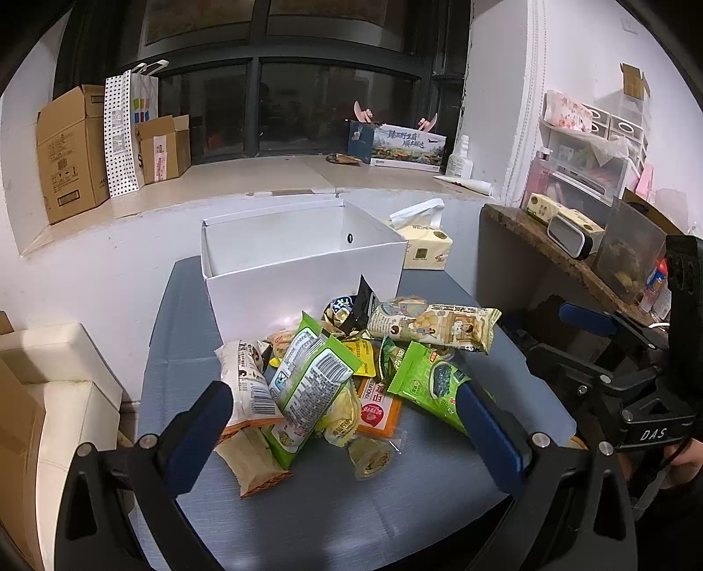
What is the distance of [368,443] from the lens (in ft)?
0.81

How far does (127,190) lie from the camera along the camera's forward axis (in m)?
0.56

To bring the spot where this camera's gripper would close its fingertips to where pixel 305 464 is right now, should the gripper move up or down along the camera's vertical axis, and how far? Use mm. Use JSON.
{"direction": "down", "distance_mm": 131}

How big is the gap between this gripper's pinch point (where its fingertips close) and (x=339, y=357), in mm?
91

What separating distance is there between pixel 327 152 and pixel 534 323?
4.332 feet

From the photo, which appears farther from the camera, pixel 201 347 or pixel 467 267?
pixel 467 267

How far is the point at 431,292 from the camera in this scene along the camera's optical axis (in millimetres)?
502

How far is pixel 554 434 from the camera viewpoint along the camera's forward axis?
26.6cm

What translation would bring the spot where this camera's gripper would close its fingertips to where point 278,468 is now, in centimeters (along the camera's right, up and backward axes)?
(-6.6, -12.7, -9.4)

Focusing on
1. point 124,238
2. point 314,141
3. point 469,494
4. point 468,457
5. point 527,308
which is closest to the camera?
point 469,494

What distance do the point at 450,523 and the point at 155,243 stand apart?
701mm

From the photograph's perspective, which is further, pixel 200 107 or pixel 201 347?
pixel 200 107

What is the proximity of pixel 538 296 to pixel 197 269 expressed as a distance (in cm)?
148.4

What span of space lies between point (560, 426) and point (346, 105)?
1.21m

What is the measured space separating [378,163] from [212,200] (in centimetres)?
59.7

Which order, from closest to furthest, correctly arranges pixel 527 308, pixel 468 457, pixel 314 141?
pixel 468 457, pixel 314 141, pixel 527 308

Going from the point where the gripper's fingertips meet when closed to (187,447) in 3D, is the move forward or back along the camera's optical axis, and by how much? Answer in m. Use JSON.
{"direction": "back", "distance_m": 0.064}

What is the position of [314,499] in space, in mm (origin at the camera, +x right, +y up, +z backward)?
(-31, -190, -212)

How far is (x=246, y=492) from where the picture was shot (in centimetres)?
19.7

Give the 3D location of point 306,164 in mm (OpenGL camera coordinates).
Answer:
(-131, 454, -787)

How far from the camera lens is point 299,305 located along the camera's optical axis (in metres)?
0.36

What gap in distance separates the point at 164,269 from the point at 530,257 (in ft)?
4.27

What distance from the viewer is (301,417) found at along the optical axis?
22.2cm

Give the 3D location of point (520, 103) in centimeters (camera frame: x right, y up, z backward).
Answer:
(52.6, 60.8, -51.7)

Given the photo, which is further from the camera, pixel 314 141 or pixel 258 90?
pixel 314 141

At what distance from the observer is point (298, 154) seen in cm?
94.9

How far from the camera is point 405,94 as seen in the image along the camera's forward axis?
91.0 centimetres
